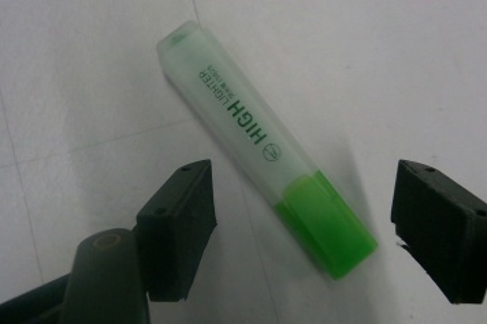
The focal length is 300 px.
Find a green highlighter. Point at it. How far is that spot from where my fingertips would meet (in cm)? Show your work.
Where the fingertips would meet: pixel (300, 181), depth ≈ 11.2 cm
Green highlighter: pixel (201, 71), depth ≈ 11.6 cm
Ahead = object depth − fingertip depth = 11.6 − 11.2 = 0.4 cm
Right of the fingertips ≈ -3.8 cm
Down from the fingertips ≈ -4.2 cm
Total distance = √(ahead² + right² + down²) = √(0.4² + (-3.8)² + (-4.2)²) = 5.7 cm
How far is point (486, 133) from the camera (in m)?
0.133
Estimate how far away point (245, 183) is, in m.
0.129
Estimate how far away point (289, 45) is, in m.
0.132
